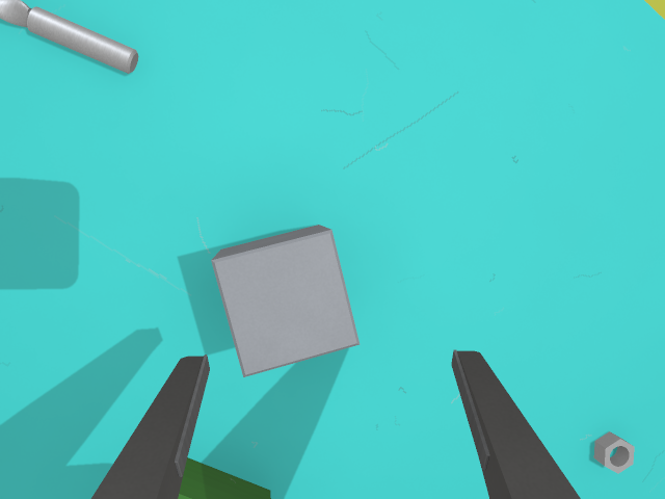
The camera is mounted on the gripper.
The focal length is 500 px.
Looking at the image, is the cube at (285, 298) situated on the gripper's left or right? left
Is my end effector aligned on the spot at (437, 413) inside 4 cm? no
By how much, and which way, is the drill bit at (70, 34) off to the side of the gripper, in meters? 0.082 m left
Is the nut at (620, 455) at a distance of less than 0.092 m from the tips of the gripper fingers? no
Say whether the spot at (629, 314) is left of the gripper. no
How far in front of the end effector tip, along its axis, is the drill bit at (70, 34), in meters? approx. 0.076 m
